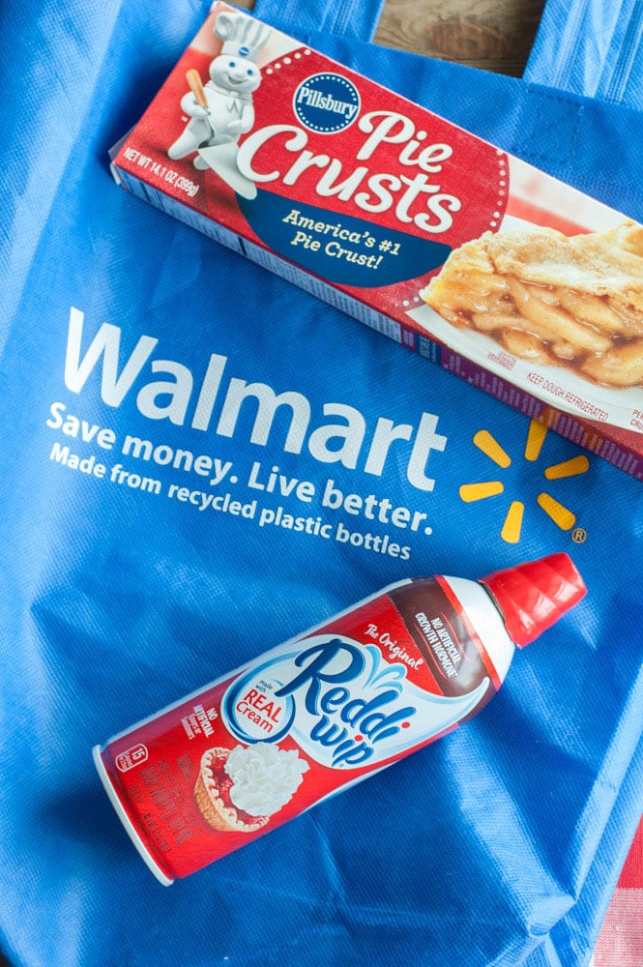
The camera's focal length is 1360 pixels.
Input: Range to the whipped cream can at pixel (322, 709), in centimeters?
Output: Roughly 56.7 centimeters.
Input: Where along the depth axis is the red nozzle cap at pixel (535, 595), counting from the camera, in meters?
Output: Roughly 0.565 meters.
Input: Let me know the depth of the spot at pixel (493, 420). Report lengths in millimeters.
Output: Roughly 616 millimeters.
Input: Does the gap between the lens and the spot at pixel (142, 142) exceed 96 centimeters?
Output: No.
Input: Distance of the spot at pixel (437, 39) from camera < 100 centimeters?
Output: Yes.
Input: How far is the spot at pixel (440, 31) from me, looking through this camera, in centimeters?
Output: Roughly 65.8 centimeters.
